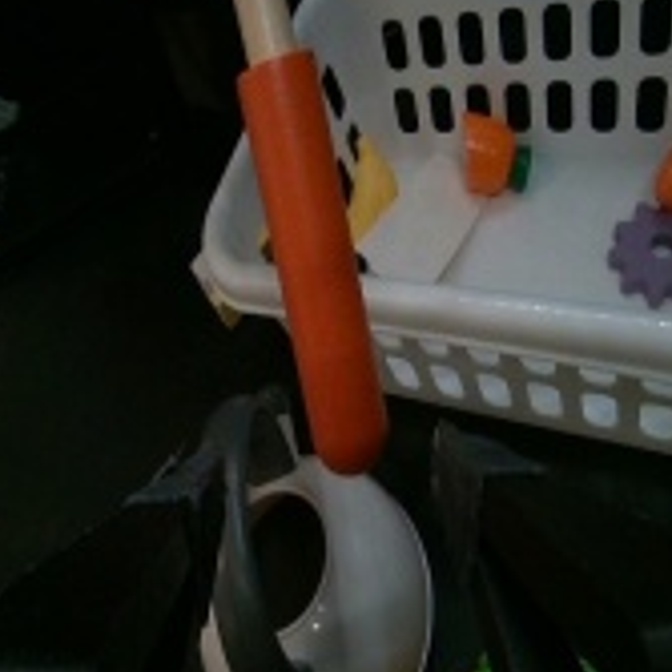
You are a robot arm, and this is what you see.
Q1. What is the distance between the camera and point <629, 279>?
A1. Roughly 35.7cm.

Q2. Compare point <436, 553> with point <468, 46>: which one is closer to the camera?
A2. Point <436, 553>.

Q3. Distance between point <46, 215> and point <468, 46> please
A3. Roughly 42.3cm.

